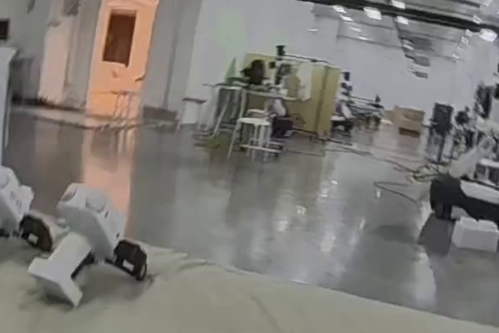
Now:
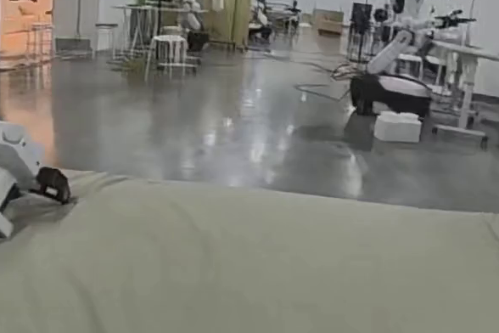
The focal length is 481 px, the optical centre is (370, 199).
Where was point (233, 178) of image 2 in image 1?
[302, 269]
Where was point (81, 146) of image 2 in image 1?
[156, 215]
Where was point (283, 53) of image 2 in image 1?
[363, 148]
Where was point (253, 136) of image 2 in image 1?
[325, 227]
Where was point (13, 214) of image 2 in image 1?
[84, 281]
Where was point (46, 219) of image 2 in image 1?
[119, 294]
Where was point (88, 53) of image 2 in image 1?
[174, 125]
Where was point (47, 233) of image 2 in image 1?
[119, 310]
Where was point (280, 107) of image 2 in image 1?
[355, 201]
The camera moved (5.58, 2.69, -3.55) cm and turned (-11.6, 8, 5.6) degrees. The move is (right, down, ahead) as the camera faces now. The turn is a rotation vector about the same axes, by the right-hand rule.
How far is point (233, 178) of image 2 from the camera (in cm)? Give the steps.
Same point in image 1: (302, 269)
Lens distortion: small
With the camera's turn undone = (302, 269) rotated by (11.6, -8, -5.6) degrees = (235, 181)
Parallax in y = 181 - 178 = 3 px, too small to triangulate
Depth ≈ 246.3 cm
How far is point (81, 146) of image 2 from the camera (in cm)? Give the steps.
Same point in image 1: (156, 215)
Lens distortion: too large to triangulate
Depth ≈ 268.9 cm
